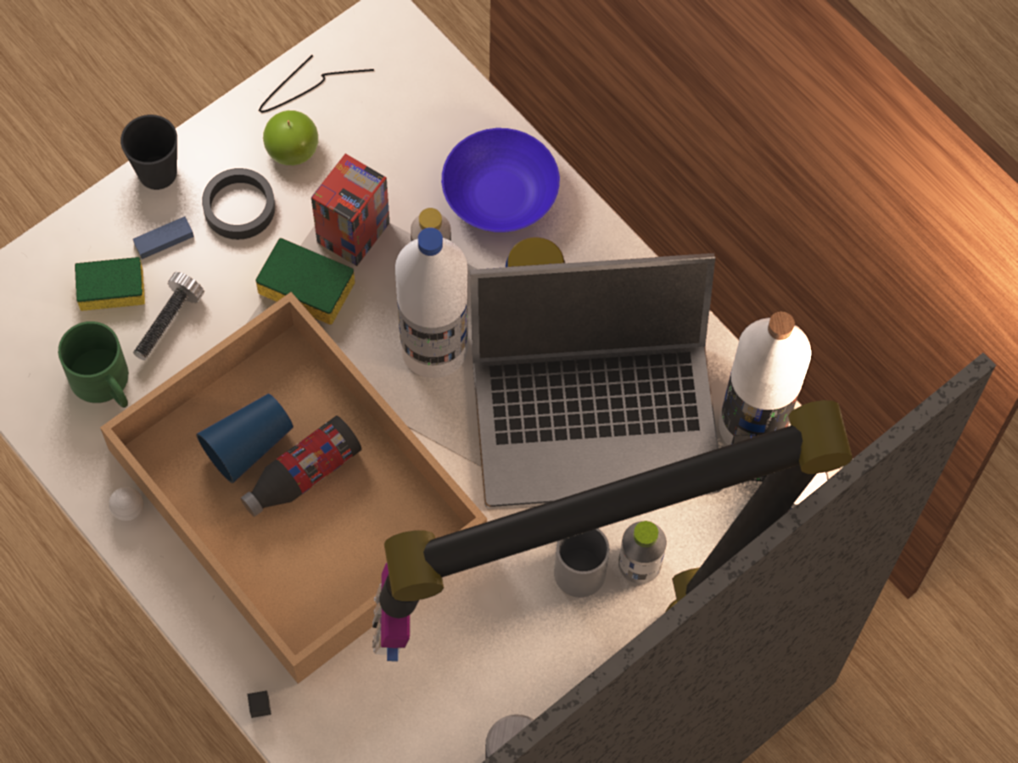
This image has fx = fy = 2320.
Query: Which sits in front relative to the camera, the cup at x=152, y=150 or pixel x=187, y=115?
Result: The cup at x=152, y=150
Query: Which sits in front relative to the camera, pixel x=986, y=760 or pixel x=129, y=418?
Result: Pixel x=129, y=418
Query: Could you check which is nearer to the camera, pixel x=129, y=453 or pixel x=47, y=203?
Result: Pixel x=129, y=453
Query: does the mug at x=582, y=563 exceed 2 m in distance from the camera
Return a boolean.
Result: True
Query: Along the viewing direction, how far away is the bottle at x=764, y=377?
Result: 2.77 m
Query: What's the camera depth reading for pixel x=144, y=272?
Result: 3.08 m
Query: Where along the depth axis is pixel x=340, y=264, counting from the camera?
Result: 3.04 m
